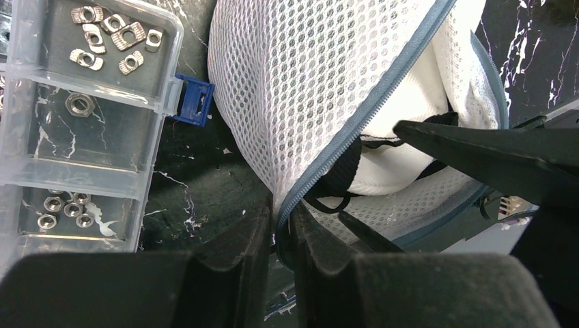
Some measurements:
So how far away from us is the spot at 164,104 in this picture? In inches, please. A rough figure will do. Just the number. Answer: 6
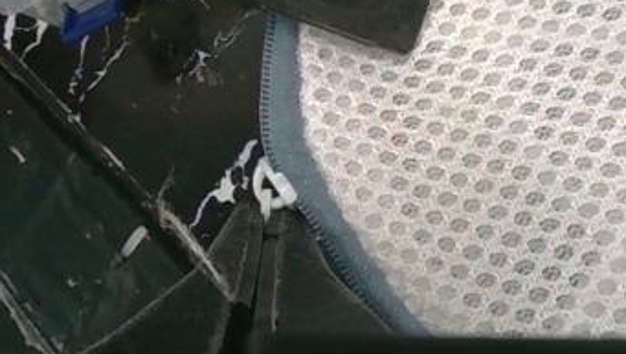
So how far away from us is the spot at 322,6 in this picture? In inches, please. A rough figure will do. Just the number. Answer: 5
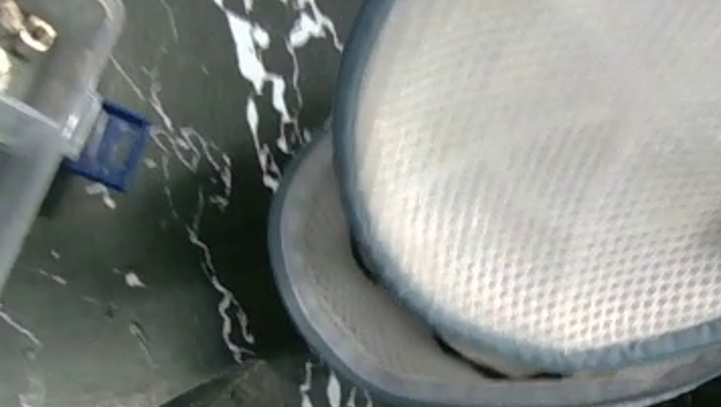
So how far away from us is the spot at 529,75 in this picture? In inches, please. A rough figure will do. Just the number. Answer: 8
